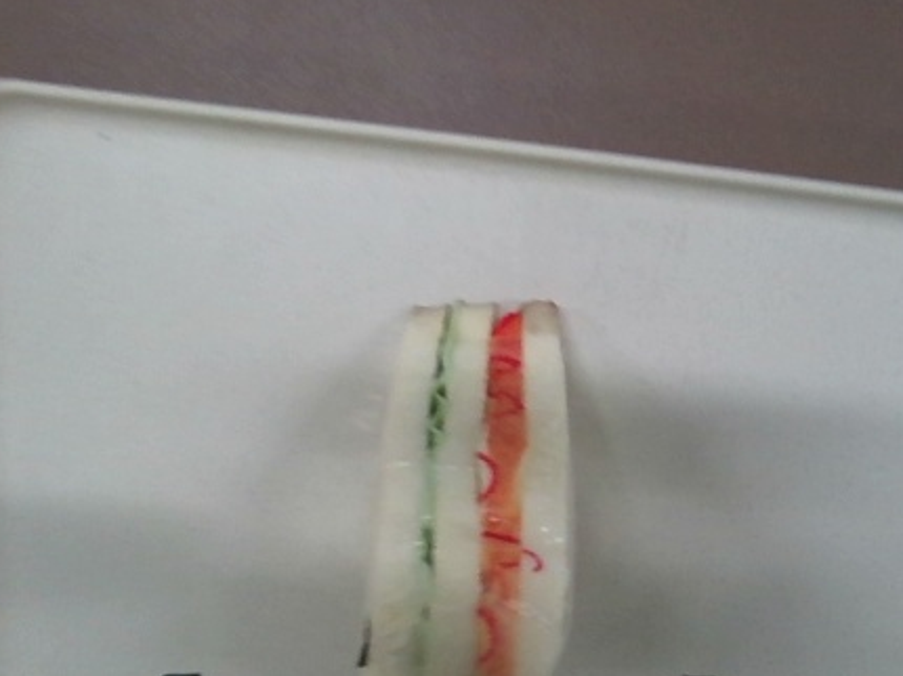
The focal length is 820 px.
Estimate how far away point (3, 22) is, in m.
0.235
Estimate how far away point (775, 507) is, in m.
0.270
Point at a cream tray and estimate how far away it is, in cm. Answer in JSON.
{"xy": [148, 334], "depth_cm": 25.5}
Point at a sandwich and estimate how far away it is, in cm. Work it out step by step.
Location: (467, 546)
Edge pixels: (369, 561), (572, 577)
Span in pixels = √((572 − 369)² + (577 − 561)²) = 204 px
Physical span ≈ 5.2 cm
Depth = focal length × physical span / span in pixels = 820 × 5.2 / 204 = 20.9 cm
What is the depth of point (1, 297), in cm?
25.1
